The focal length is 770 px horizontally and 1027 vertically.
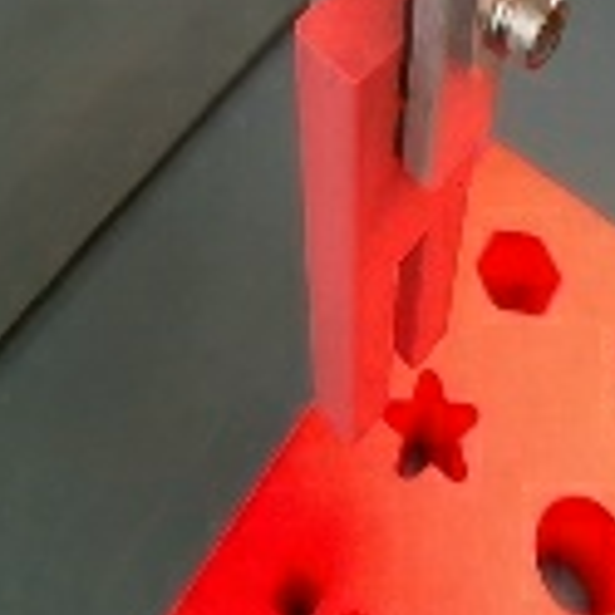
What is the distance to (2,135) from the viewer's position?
1.197ft

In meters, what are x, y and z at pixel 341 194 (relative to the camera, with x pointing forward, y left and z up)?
(0.140, -0.006, 0.016)

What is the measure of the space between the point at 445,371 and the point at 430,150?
0.605 feet

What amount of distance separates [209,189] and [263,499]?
163 millimetres

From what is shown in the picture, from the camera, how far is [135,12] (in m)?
0.40

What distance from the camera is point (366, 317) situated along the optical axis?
167mm

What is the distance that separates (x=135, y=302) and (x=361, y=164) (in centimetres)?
26.7

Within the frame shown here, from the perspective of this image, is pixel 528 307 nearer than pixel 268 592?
No

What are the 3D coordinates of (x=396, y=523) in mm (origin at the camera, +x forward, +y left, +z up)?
(282, -32, -59)

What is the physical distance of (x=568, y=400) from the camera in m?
0.30

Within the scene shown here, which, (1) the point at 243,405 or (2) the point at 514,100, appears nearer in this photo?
(1) the point at 243,405

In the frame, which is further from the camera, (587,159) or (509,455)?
(587,159)

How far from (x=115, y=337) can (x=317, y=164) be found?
0.25 m

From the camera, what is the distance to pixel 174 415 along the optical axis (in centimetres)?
35.7

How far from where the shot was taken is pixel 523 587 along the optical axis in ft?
0.89

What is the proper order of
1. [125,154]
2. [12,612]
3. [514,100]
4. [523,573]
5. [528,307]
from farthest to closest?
[514,100], [125,154], [528,307], [12,612], [523,573]

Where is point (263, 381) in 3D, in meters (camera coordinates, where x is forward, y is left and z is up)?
(0.363, 0.020, -0.025)

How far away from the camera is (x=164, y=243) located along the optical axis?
397 millimetres

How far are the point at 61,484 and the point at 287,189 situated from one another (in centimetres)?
15.7

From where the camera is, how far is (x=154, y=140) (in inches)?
16.21

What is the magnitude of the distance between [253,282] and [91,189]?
8.9cm

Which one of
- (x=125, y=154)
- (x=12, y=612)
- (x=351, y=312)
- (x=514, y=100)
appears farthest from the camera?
(x=514, y=100)

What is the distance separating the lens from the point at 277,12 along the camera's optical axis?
1.493 feet
